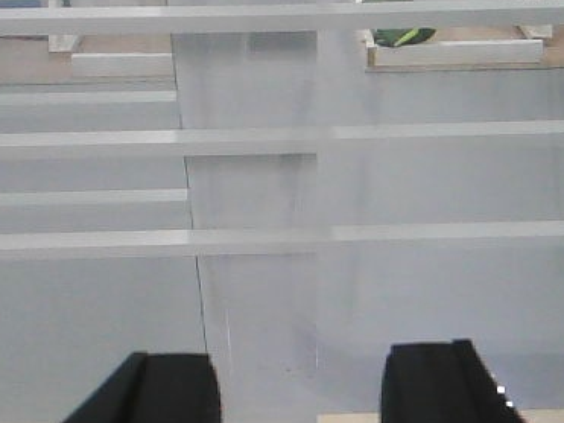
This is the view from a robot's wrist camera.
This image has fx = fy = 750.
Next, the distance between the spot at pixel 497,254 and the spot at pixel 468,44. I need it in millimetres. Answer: About 132 millimetres apart.
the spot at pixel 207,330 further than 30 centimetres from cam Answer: Yes
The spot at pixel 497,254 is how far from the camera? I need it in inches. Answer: Its depth is about 17.0 inches.
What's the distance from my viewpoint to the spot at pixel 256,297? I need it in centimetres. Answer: Depth: 45.5 centimetres.
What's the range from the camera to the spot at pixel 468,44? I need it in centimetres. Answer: I'd say 36.1 centimetres.
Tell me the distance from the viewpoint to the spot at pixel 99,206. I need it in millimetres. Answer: Around 469 millimetres.
